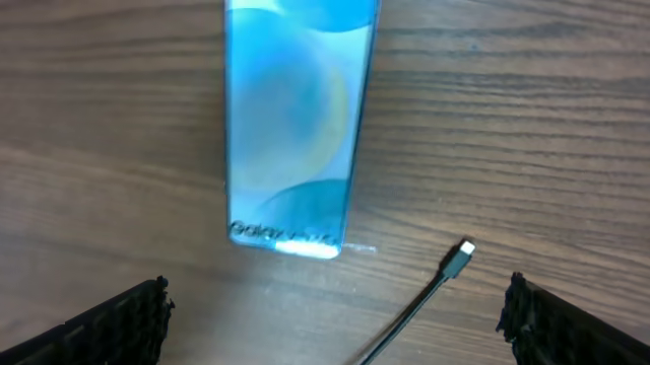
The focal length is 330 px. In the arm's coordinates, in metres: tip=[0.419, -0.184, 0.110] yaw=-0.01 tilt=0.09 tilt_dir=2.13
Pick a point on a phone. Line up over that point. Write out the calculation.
Phone: at (289, 137)
Where the gripper would land: (334, 173)
Offset right in the image ≈ -0.025 m
Offset up in the image ≈ 0.021 m
Image right, in the arm's axes = (cos(yaw), sin(yaw)) = (cos(-0.01), sin(-0.01)) = (1.000, -0.010)
Image up, in the arm's axes = (-sin(yaw), cos(yaw)) = (0.010, 1.000)
Move = offset right × image right + offset up × image up = -0.025 × (1.000, -0.010) + 0.021 × (0.010, 1.000) = (-0.025, 0.021) m
New position = tip + move = (0.419, -0.184) + (-0.025, 0.021) = (0.394, -0.163) m
Distance to move = √((-0.025)² + 0.021²) = 0.033 m
Lined up to begin with (within 0.02 m)? 0.033 ≥ 0.02, so no
